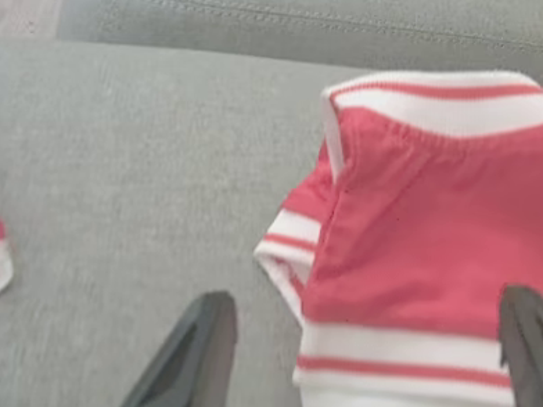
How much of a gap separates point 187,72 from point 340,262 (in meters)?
0.208

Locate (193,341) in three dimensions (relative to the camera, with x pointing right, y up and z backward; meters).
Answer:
(-0.010, -0.019, -0.092)

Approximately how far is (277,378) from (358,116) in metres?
0.078

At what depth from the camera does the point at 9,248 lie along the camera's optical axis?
0.741ft

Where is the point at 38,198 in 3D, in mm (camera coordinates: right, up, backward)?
(-80, 1, -247)

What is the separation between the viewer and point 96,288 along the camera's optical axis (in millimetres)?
216

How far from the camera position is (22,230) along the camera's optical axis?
0.764 feet

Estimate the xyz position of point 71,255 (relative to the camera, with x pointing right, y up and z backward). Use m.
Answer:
(-0.063, -0.017, -0.225)

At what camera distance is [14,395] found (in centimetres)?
18.3

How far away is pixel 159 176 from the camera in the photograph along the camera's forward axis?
26.6 cm

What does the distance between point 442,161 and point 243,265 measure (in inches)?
3.24

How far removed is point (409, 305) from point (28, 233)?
12.8 cm

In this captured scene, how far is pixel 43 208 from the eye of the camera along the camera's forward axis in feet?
0.799

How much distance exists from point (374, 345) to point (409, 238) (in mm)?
31

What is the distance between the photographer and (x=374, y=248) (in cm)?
18.0

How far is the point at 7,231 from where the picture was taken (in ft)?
0.758

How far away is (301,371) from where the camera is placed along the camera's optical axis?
0.607ft

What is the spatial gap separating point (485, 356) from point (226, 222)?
4.28 inches
